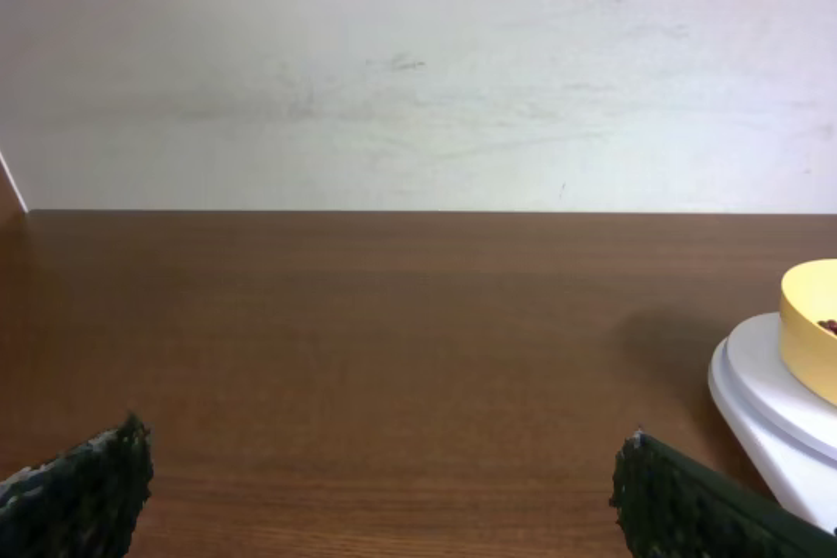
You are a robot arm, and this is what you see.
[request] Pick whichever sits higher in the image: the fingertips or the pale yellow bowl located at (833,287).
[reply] The pale yellow bowl located at (833,287)
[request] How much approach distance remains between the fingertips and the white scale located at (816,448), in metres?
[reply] 0.126 m
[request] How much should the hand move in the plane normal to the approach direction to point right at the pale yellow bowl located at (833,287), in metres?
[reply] 0.281 m right and 0.072 m down
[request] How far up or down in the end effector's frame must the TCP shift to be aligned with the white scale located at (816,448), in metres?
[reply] 0.123 m down
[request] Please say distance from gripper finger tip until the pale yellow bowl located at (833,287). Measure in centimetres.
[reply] 35.9 cm
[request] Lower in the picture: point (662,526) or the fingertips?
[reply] Point (662,526)
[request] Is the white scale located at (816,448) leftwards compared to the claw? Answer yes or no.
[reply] No
